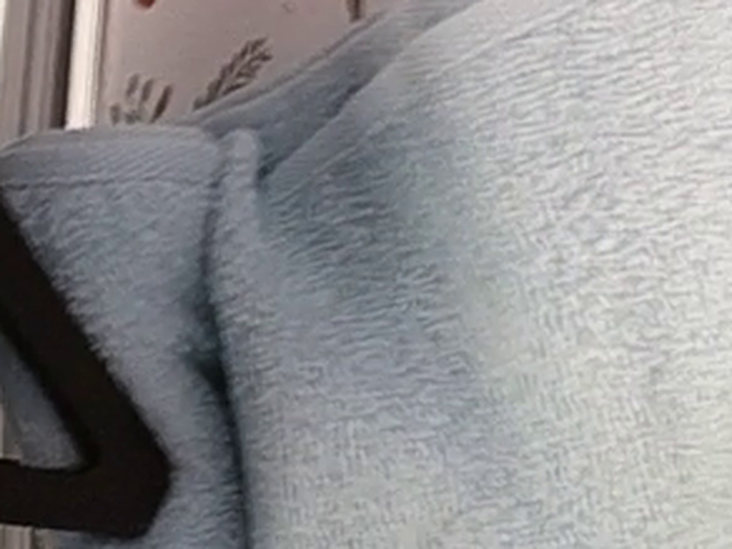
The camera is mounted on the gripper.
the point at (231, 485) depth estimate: 5.7 in
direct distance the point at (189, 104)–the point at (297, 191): 1.8 in
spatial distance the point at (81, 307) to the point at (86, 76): 3.3 in
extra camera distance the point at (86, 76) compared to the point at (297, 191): 1.9 in
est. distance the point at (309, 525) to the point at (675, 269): 2.8 in
